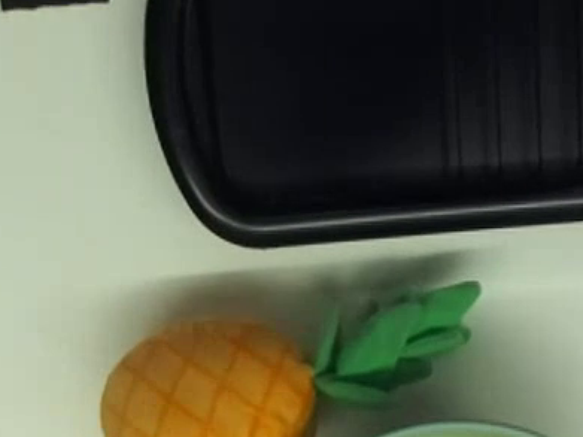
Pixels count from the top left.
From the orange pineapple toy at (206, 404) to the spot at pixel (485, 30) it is 20 cm.
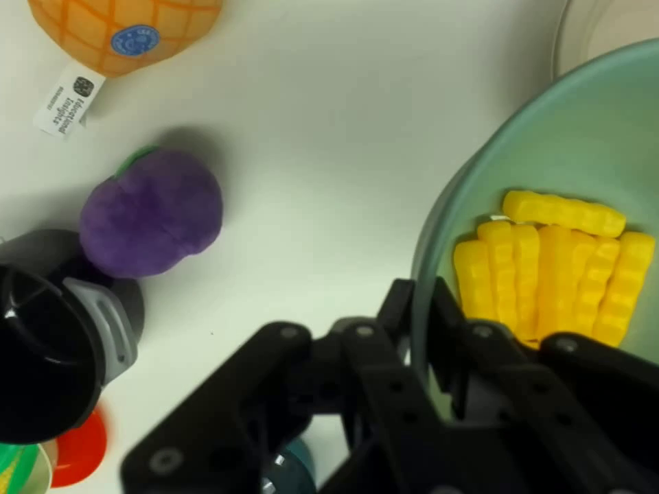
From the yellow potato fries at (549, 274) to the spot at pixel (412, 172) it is 14 cm.
